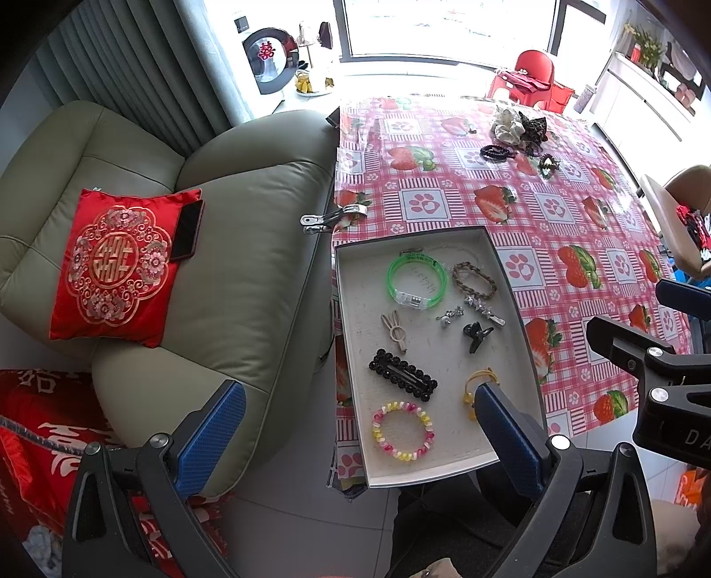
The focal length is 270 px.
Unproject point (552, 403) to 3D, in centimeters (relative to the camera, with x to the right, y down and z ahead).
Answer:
(25.0, 12.9, 27.1)

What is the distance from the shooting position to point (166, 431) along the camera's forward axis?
0.357 meters

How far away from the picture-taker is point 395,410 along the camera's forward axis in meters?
0.289

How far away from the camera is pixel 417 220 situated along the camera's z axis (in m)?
0.390

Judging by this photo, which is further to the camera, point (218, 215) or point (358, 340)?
point (218, 215)

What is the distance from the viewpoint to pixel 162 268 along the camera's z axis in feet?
1.660

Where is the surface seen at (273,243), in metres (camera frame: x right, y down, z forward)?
(-0.167, -0.118, 0.514)

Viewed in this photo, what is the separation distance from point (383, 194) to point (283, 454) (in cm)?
82.8

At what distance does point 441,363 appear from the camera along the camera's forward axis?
0.304 m

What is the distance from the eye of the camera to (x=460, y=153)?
17.53 inches

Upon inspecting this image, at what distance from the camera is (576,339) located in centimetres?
29.5

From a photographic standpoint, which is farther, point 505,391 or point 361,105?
point 361,105

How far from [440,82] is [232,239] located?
7.056ft

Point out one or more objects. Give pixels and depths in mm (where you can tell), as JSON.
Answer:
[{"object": "pink-yellow bead bracelet", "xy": [402, 431]}, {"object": "green sofa", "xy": [231, 267], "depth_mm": 501}, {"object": "black beaded clip", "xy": [402, 376], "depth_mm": 296}, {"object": "braided bracelet", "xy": [473, 280]}, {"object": "green bangle", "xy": [416, 282]}, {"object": "metal clip", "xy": [329, 219], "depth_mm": 411}]

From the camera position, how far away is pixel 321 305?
0.616 meters

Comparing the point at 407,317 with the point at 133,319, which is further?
the point at 133,319

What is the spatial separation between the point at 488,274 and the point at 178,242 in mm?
637

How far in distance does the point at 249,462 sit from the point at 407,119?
760 millimetres
